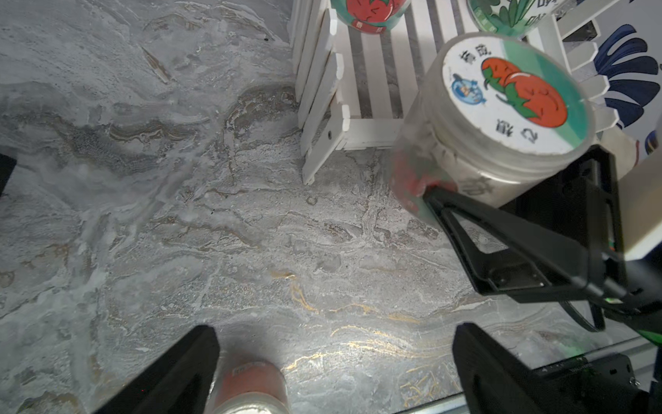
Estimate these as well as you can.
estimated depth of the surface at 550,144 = 0.133 m
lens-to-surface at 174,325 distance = 0.280 m
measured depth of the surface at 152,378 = 0.072 m
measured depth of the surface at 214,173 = 0.310 m
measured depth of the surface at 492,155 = 0.130 m
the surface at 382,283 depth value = 0.343 m
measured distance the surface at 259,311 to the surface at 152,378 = 0.242 m
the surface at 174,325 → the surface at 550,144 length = 0.347 m
